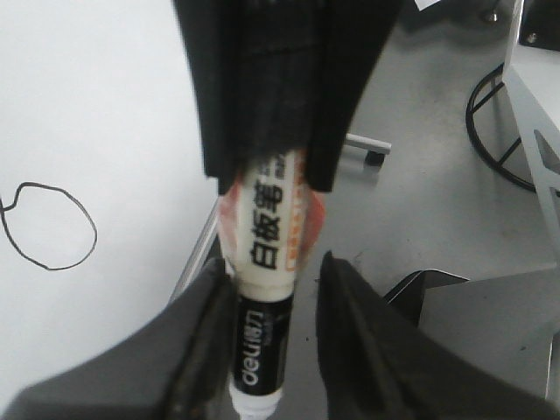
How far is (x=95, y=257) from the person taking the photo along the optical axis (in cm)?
35.6

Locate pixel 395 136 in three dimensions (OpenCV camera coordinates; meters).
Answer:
(0.373, -0.178, 1.405)

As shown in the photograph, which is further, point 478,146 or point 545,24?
point 478,146

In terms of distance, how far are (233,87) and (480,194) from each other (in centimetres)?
134.7

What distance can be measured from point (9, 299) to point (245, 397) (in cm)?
27.3

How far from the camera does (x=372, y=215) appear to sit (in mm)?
1260

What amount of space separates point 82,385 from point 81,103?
326 millimetres

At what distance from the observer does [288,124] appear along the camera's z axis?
8.3 centimetres

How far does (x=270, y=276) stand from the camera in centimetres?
10.1

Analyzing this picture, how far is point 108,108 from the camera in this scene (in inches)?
14.12

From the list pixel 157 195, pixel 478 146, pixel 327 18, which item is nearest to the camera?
pixel 327 18

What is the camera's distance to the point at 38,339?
1.072 ft

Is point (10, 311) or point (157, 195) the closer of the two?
point (10, 311)

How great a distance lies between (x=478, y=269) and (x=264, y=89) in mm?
1235

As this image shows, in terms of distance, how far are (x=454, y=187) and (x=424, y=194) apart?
9.4 centimetres

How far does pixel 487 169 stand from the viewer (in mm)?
1326

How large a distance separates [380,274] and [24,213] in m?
0.99

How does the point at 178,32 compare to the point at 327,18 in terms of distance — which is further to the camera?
the point at 178,32

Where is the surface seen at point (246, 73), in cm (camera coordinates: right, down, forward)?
(-0.6, -2.2, 8.1)

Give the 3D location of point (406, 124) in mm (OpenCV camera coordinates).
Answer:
(417, -219, 1427)

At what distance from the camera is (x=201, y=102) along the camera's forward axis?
82mm

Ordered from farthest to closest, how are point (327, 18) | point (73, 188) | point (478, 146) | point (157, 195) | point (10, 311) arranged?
1. point (478, 146)
2. point (157, 195)
3. point (73, 188)
4. point (10, 311)
5. point (327, 18)

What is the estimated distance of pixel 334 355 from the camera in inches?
3.92
